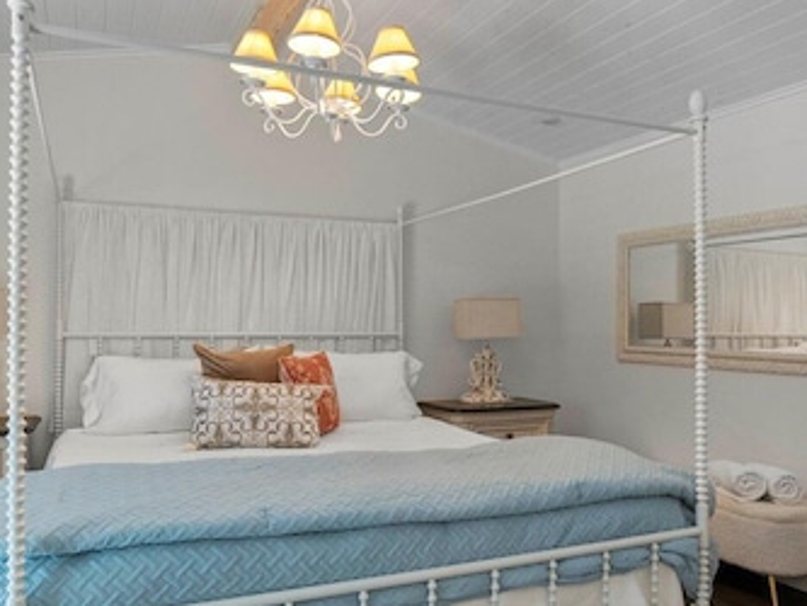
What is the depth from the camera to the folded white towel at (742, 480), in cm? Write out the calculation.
Edges: (709, 476), (768, 485)
Actual span parallel to the image plane: about 26.8 cm
Span in the image = sqrt((768 - 709)^2 + (485 - 476)^2) = 60 px
Focal length: about 680 px
Depth = focal length * actual span / span in the image = 680 * 26.8 / 60 = 303.7 cm
